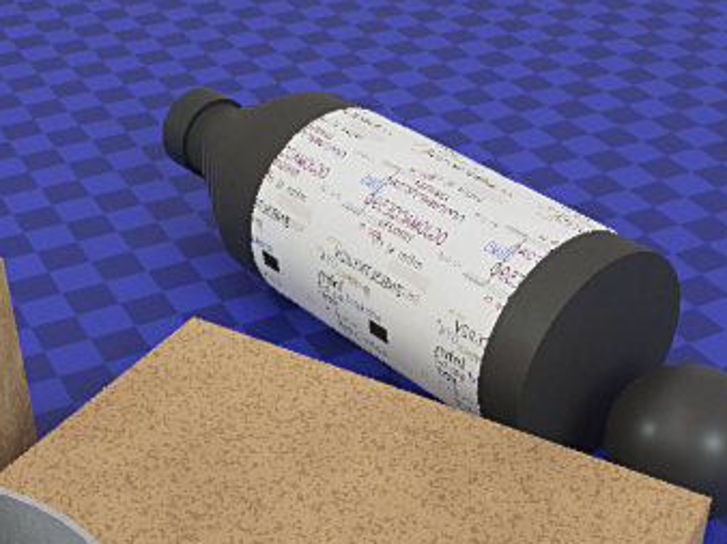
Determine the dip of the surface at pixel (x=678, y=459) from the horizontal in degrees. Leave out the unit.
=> 64
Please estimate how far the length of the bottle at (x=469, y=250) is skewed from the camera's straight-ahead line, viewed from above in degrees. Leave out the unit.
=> 41
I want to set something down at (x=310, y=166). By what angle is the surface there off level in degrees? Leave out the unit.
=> 36
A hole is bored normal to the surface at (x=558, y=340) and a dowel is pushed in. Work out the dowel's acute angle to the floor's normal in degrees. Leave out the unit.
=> 90
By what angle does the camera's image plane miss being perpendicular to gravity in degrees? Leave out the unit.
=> 58
